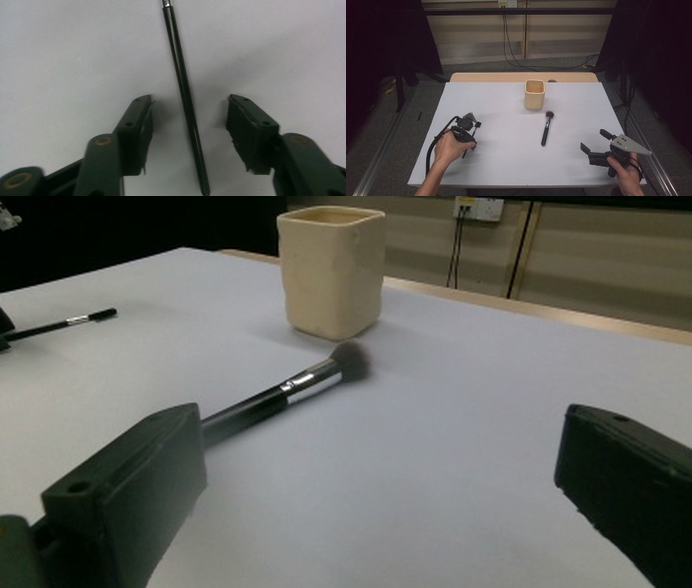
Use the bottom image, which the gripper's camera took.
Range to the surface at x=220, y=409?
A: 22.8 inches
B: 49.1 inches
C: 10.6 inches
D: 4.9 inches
C
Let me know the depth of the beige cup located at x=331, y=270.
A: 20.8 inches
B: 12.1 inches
B
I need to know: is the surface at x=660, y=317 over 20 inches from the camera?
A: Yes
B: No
A
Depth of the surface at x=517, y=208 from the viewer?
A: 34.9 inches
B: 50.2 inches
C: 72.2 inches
B
